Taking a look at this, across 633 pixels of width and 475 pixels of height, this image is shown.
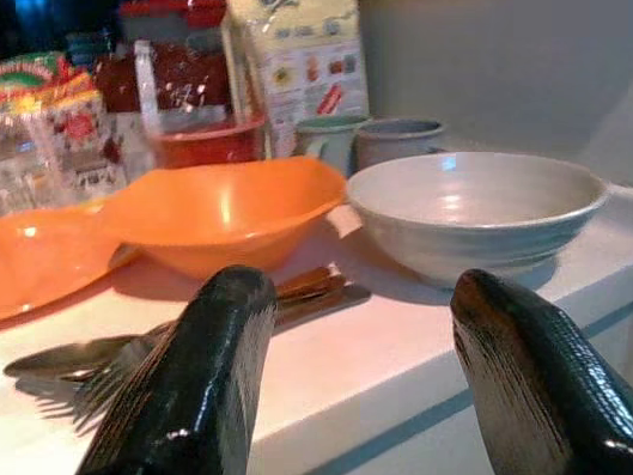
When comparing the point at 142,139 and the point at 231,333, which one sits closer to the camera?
the point at 231,333

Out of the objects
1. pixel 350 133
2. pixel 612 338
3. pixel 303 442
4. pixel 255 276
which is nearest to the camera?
pixel 255 276

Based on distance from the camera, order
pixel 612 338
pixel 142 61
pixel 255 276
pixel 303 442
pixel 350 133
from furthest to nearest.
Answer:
pixel 142 61
pixel 350 133
pixel 612 338
pixel 303 442
pixel 255 276

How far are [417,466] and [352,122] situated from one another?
0.34 m

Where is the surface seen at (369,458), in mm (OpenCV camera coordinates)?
(30, 124, 270)

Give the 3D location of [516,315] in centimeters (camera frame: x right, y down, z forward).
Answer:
(3.1, 1.2, 7.5)

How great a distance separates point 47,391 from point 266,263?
14.5 centimetres

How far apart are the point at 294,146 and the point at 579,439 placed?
18.38 inches

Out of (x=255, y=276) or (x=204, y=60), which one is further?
(x=204, y=60)

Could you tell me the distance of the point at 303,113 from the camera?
0.55 meters

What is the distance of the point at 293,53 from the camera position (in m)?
0.53

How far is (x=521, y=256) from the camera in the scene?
0.27m

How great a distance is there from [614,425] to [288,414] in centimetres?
18.5

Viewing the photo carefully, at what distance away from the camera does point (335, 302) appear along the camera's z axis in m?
0.31

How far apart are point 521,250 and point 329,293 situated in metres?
0.12

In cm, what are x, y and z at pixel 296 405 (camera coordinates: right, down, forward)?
(-1.0, 8.0, 23.0)

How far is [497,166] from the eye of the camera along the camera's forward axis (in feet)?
1.25

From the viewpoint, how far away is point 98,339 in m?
0.27

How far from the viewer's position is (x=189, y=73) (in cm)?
56.6

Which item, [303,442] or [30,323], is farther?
[30,323]

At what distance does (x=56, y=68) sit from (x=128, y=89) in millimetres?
89

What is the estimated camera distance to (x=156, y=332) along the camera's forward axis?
0.930ft

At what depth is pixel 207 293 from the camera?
83mm
